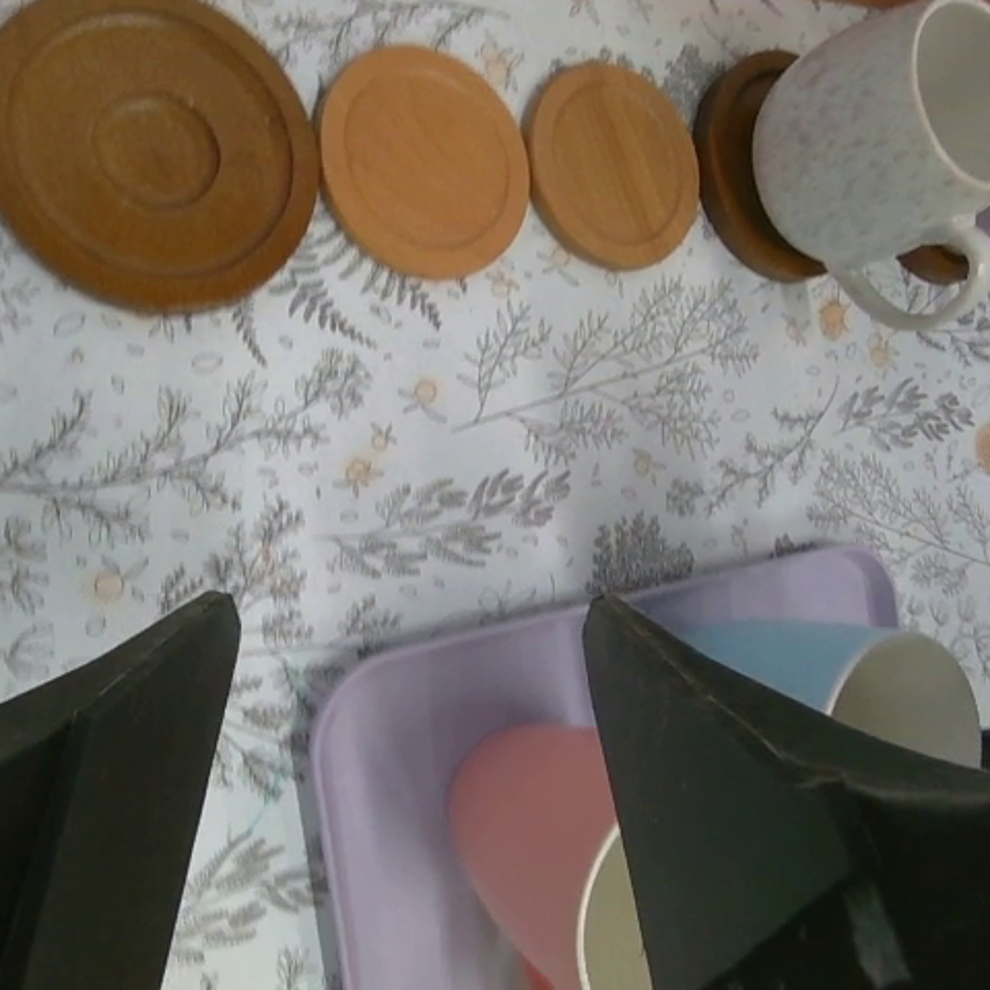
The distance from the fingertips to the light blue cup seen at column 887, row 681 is twenty-three centimetres.
